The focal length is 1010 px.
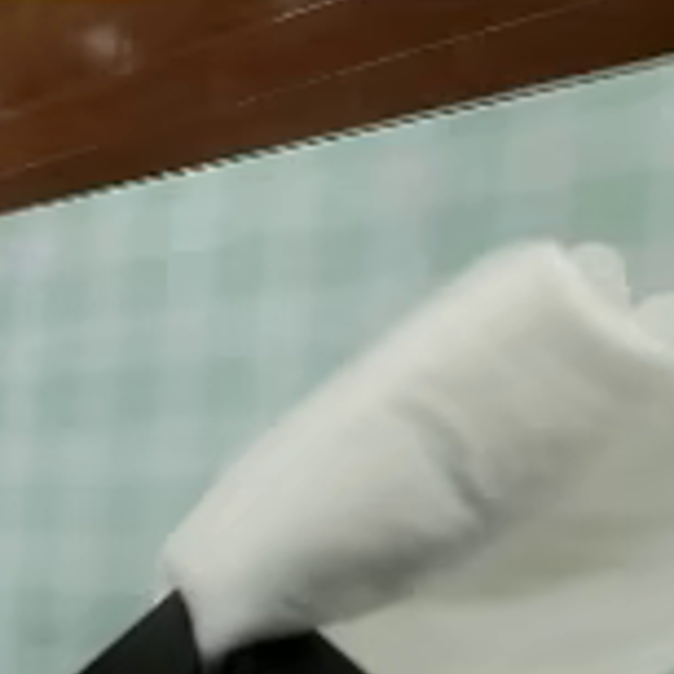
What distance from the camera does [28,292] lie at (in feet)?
2.538

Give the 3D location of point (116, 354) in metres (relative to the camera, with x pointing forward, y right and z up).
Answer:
(0.713, -0.157, -0.012)

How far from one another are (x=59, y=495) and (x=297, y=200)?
0.273m

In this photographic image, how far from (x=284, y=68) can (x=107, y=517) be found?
0.329m

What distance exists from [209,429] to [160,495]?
0.058 m

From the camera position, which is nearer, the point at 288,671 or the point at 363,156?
the point at 288,671

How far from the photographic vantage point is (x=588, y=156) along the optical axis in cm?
57.1

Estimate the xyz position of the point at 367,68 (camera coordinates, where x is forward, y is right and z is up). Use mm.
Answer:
(660, 18, 169)

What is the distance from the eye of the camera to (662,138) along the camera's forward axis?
21.77 inches

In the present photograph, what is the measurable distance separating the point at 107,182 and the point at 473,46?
0.943ft

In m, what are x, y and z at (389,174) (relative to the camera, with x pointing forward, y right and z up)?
(0.631, 0.031, 0.099)

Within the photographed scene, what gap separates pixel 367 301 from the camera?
2.032 feet

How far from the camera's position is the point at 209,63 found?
2.388ft

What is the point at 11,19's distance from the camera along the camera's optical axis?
855 mm

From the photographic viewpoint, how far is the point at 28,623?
0.700 metres

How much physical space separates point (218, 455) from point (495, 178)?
24.0 cm

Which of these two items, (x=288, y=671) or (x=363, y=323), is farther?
(x=363, y=323)

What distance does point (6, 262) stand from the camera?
0.793 metres

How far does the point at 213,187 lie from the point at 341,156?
0.328ft

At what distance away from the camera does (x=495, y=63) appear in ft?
2.017
